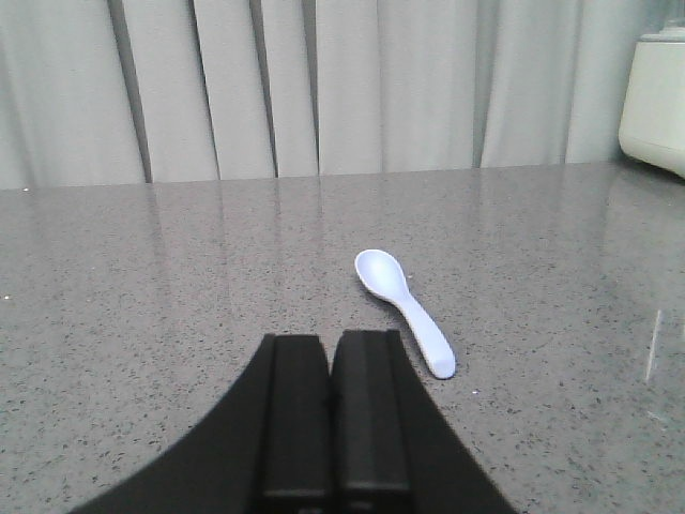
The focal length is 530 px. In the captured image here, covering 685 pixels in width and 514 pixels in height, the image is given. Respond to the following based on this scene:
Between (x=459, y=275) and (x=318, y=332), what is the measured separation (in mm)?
144

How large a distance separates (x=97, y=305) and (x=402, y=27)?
20.95 inches

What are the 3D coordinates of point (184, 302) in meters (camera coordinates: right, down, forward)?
(-0.115, 0.053, 0.417)

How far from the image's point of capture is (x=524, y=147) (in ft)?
2.518

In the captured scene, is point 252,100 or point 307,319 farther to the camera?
point 252,100

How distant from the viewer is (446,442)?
0.077m

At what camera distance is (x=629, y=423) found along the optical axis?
0.913ft

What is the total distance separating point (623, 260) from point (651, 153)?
0.951ft

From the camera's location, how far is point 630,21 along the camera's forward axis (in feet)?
2.303

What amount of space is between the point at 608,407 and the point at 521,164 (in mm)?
539

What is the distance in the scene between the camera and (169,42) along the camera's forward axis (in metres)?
0.684

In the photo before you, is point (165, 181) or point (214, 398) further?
point (165, 181)

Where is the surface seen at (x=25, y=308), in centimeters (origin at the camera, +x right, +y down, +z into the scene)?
(-24.0, 5.7, 41.9)

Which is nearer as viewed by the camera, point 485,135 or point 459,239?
point 459,239

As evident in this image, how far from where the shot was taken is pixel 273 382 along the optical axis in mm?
92

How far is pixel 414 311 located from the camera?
357mm

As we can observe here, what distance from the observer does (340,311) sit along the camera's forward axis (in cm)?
39.6

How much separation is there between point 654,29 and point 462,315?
1.784 ft

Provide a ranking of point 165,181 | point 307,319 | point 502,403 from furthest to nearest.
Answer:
point 165,181 > point 307,319 > point 502,403

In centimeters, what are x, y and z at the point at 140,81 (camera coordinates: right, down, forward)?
(-25.2, -20.4, 70.4)

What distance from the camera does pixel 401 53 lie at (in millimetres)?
731

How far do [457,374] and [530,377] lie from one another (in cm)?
4.2

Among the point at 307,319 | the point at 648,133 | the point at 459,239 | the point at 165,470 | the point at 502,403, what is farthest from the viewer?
the point at 648,133
